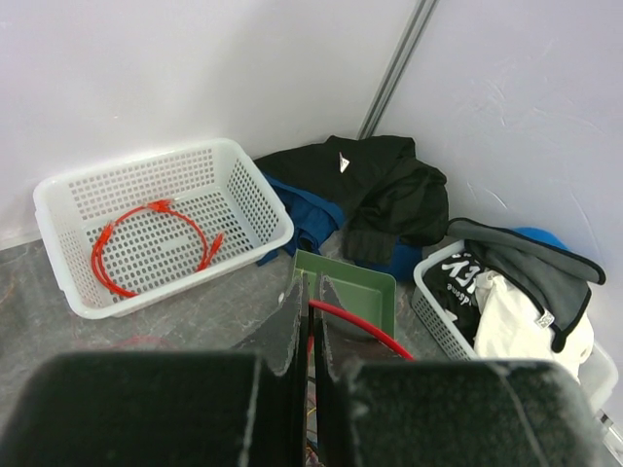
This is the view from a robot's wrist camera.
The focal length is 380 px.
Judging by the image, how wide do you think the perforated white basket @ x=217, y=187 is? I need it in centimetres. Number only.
35.2
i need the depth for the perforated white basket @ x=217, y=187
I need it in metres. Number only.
0.785
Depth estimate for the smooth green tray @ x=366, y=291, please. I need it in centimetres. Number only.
75.4
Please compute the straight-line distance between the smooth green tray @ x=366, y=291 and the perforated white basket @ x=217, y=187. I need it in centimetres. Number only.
36.9
